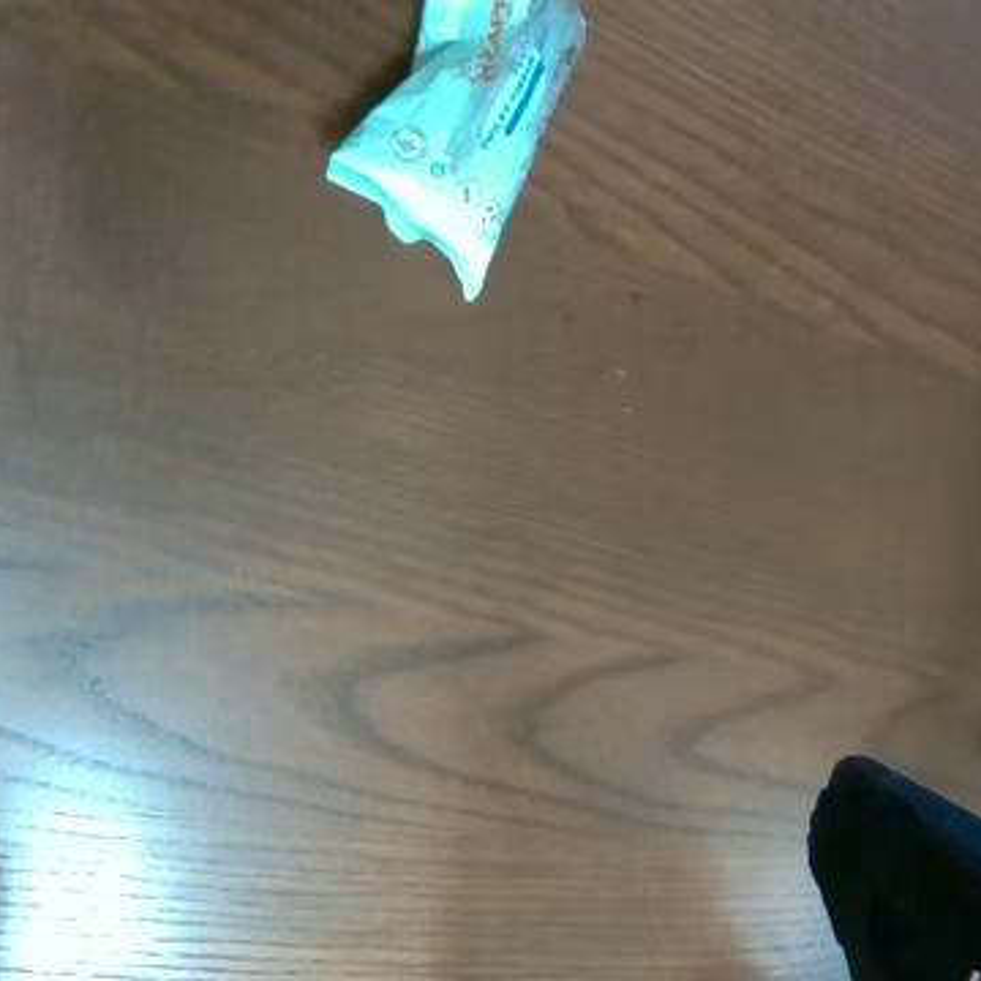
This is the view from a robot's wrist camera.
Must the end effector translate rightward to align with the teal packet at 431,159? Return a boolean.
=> True
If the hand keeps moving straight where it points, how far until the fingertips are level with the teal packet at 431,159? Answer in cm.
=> About 28.5 centimetres.
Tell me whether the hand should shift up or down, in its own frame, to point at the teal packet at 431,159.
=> Up.
